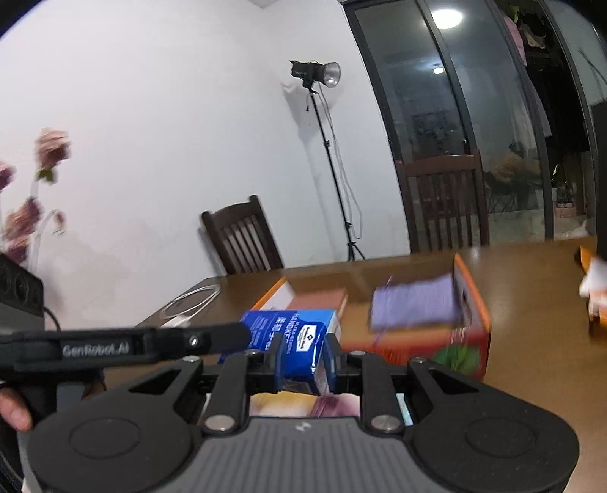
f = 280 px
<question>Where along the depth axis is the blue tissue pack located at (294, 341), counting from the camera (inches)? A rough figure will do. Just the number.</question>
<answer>6</answer>
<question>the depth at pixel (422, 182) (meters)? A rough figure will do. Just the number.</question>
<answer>1.25</answer>
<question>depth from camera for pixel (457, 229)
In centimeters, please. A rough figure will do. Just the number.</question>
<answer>131</answer>
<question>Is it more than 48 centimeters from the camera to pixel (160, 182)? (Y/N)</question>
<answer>Y</answer>
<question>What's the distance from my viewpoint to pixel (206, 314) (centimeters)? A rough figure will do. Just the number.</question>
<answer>67</answer>
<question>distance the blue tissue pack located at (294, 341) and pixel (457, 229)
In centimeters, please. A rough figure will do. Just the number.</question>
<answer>144</answer>
